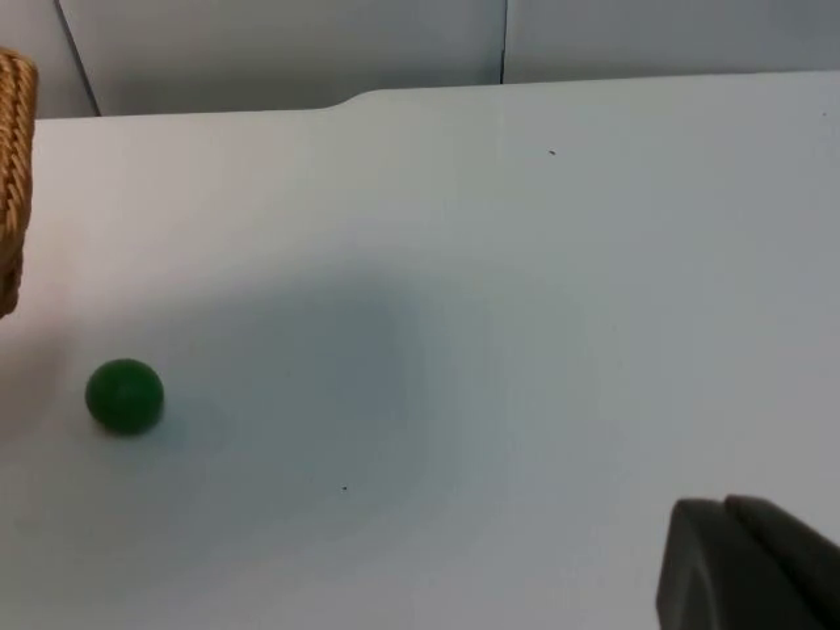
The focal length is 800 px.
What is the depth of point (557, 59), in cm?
79.7
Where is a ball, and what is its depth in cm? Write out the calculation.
Pixel: (124, 394)
Opposite edges: (124, 358), (124, 433)
Apparent span = 433 - 358 = 75 px
Physical span ≈ 4.5 cm
Depth = focal length · physical span / apparent span = 800 · 4.5 / 75 = 48.0 cm
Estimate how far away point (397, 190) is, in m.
0.663
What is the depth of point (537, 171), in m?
0.677
